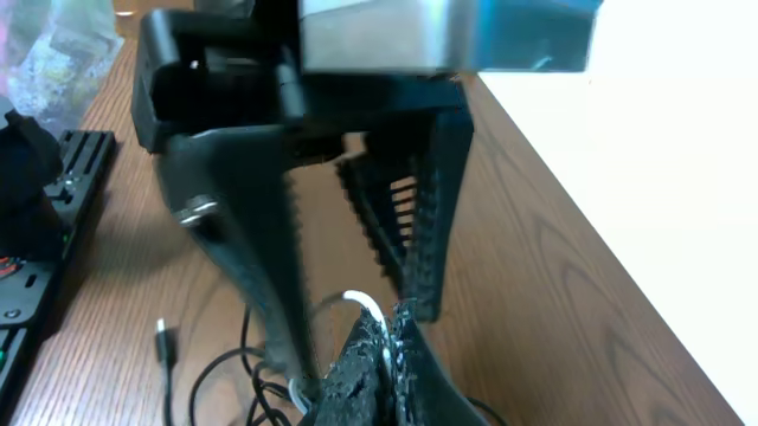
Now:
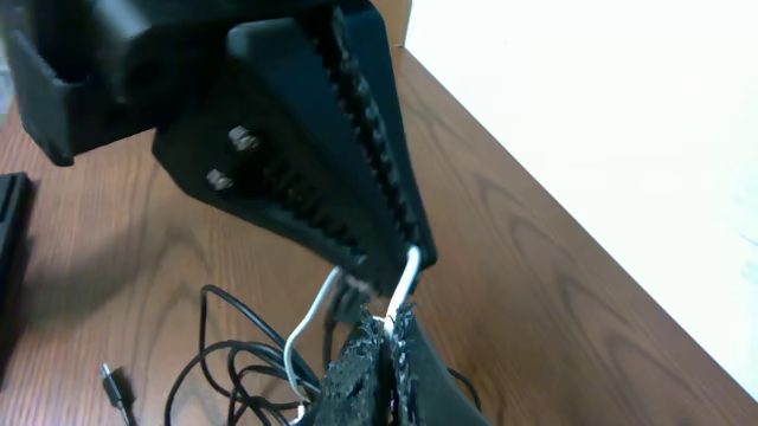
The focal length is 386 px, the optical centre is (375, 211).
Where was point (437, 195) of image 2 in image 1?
[491, 225]
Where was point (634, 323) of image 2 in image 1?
[684, 401]
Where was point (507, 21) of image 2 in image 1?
[593, 64]
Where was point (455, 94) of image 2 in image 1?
[522, 127]
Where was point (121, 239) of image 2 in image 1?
hidden
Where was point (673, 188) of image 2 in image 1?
[754, 266]
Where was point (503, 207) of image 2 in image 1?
[558, 250]
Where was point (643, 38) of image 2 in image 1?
[747, 103]
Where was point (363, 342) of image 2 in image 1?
on the gripper
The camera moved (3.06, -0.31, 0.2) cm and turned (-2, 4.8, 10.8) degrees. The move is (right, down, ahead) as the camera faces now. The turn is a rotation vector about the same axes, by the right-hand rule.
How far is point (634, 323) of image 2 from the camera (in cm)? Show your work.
Match in image 1: (684, 401)
Lens distortion: small
With the camera's turn undone = (684, 401) rotated by (2, -4.8, -10.8) degrees = (657, 320)
Parallax in x = 657 - 634 = 23 px
Pixels from centre = 657 - 375 = 282 px
Depth = (focal length * move right - pixels from centre * move ahead) / parallax = (386 * 3.06 - 282 * 0.2) / 23 = (1181.16 - 56.4) / 23 = 1124.76 / 23 = 48.9 cm
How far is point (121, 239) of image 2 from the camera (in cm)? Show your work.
Match in image 1: hidden, so can't triangulate
Depth by eye: about 47.2 cm
